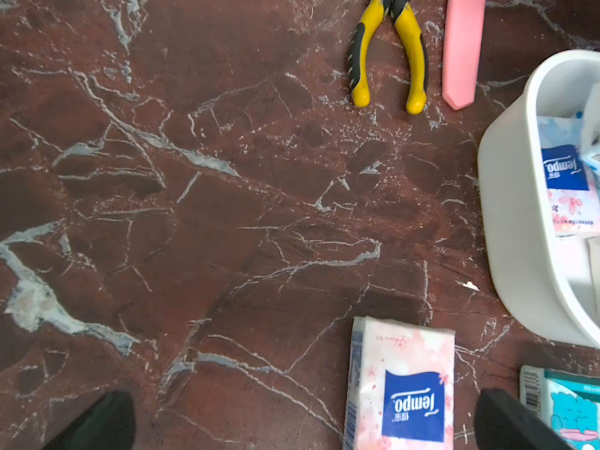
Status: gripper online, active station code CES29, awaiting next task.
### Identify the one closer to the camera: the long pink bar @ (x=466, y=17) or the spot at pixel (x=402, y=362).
the spot at pixel (x=402, y=362)

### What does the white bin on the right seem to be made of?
Smooth white plastic

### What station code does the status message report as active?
The active station code is CES29.

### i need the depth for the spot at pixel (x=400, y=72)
about 10.3 in

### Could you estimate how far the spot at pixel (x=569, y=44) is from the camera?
about 11.7 in

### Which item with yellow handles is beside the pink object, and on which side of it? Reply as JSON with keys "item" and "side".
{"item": "pliers", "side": "left"}

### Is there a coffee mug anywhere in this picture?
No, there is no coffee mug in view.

